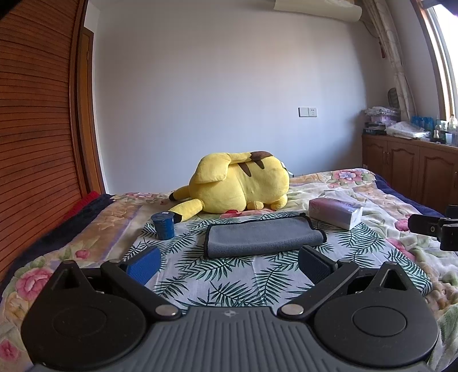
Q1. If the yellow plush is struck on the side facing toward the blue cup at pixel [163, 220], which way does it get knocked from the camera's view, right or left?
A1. right

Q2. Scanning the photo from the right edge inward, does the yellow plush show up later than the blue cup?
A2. no

